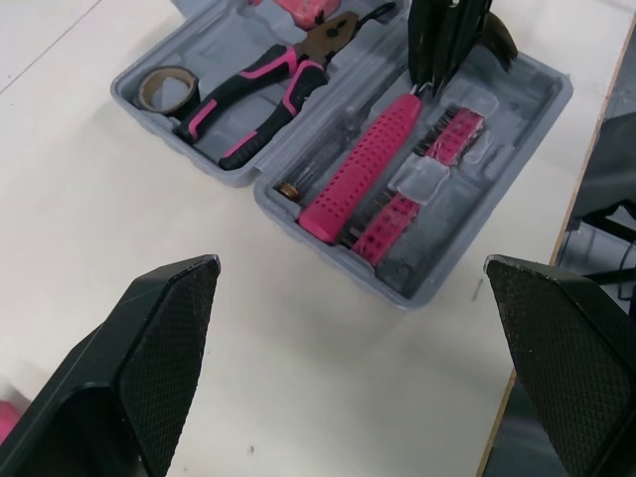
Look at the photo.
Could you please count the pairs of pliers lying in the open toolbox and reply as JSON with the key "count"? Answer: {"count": 1}
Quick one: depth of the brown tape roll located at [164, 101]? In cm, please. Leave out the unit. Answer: 26.6
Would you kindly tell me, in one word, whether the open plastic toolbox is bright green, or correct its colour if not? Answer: Grey
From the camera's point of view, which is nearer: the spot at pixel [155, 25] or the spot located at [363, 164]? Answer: spot located at [363, 164]
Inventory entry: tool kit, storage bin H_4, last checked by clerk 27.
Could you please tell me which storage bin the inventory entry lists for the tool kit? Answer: Bin H_4
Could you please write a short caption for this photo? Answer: An open tool case with pink and black tools sits on a pale tabletop, seen from a robot gripper.
